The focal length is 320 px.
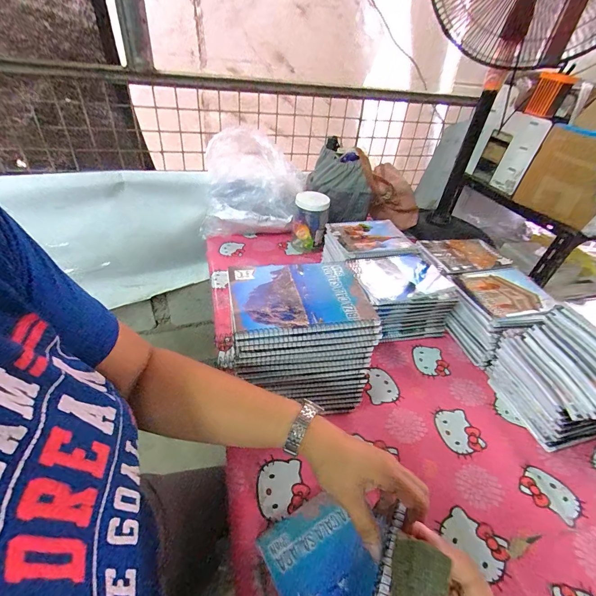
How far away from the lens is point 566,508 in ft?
1.55

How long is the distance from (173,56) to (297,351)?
3.627 ft

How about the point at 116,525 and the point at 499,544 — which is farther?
the point at 499,544

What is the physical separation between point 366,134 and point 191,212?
63.8cm

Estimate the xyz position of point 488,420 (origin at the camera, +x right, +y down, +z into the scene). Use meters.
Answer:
(0.341, 0.219, 0.578)

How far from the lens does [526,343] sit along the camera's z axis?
0.55 m

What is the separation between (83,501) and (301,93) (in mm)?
1028

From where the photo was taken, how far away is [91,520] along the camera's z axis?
0.725 ft

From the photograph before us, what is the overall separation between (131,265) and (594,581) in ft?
3.87

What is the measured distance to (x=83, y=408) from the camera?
24.1 cm

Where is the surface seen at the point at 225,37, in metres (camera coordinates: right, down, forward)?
(-0.248, -0.888, 1.103)

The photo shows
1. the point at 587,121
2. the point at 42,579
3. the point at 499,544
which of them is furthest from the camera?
the point at 587,121

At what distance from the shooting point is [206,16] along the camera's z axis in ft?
3.55

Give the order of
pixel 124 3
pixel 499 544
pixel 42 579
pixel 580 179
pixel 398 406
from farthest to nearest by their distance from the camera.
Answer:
1. pixel 580 179
2. pixel 124 3
3. pixel 398 406
4. pixel 499 544
5. pixel 42 579

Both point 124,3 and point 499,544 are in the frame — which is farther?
point 124,3

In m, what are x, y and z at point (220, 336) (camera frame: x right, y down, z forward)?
(-0.169, 0.085, 0.703)

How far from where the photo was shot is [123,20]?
2.305 ft

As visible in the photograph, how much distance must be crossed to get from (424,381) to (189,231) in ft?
2.68

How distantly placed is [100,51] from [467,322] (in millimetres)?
1133

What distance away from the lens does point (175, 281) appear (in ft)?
3.65

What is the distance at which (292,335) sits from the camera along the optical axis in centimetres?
42.4

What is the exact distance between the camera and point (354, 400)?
54.4 centimetres
